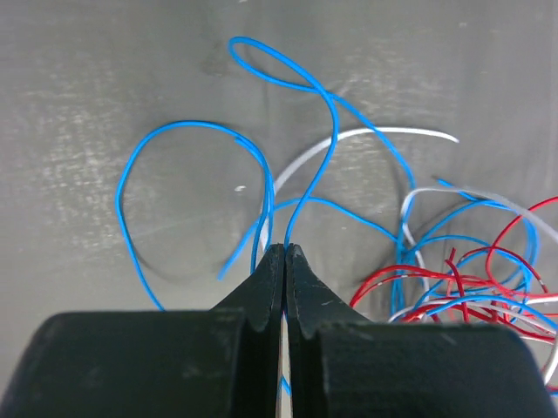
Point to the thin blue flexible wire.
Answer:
(187, 124)

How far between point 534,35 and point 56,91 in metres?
0.210

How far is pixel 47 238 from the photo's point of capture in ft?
0.523

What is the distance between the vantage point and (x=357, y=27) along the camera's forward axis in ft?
0.466

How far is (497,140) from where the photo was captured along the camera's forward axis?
0.576ft

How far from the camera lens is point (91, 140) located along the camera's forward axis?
0.473 feet

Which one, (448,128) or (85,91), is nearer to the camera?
(85,91)

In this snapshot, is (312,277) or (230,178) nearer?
(312,277)

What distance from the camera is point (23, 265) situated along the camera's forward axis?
0.536 feet

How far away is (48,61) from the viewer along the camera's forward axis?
129mm

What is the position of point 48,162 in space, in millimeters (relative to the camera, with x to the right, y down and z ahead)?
(-101, -20, 145)

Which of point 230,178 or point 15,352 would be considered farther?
point 15,352

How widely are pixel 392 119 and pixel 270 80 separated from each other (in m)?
0.061

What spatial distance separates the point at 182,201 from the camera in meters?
0.163

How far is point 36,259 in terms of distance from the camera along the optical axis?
16.3cm

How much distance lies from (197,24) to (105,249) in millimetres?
112

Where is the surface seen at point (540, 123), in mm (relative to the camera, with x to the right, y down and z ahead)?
(134, -45, 175)

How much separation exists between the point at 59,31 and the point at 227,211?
0.097 m
